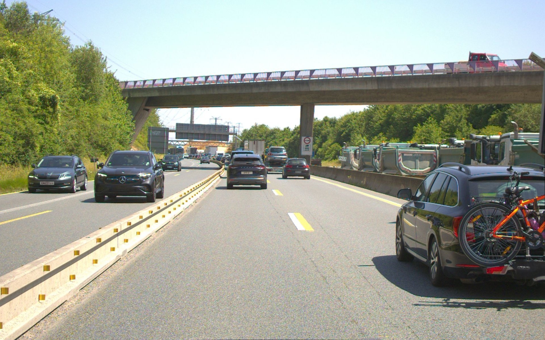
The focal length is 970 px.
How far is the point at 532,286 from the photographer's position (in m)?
9.60

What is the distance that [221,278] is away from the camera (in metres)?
12.0

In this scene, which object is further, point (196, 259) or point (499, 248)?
point (196, 259)

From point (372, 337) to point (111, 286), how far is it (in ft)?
13.2

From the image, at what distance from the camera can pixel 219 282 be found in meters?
11.5

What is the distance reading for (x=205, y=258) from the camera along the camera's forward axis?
1424 centimetres

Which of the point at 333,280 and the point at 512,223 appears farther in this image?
the point at 333,280

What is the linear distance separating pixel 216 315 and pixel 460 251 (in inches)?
109

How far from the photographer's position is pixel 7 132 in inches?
1900

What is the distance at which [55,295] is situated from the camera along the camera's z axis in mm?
9236

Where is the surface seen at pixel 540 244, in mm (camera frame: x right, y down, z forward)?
(2663, 762, 9614)

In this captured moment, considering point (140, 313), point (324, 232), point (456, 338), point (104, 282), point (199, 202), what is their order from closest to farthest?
1. point (456, 338)
2. point (140, 313)
3. point (104, 282)
4. point (324, 232)
5. point (199, 202)

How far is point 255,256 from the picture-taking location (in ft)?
47.8

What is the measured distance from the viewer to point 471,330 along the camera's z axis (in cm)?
862

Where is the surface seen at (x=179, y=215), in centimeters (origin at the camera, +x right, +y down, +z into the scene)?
(-211, 112, 2247)

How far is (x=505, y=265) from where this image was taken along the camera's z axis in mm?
9629

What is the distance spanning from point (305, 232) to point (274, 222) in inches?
117

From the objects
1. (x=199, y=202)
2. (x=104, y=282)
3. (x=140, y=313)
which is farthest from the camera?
(x=199, y=202)

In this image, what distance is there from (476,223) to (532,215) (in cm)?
64

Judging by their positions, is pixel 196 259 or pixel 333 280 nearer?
pixel 333 280

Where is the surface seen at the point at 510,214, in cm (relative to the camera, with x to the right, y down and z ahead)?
(237, 48, 959)

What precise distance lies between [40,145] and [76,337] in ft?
159

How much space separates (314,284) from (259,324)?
9.53ft
